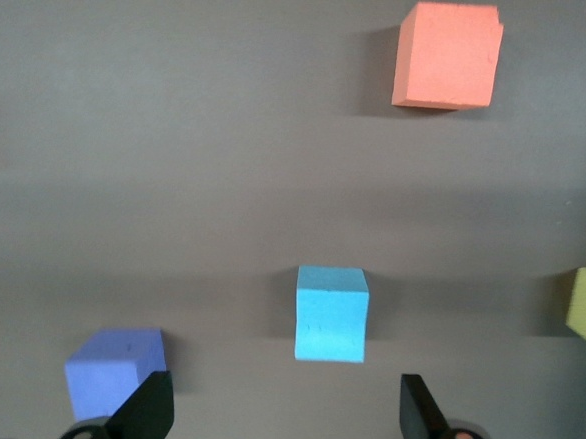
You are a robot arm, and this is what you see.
gap fingertips the blue block near (331, 302) (cm):
14.7
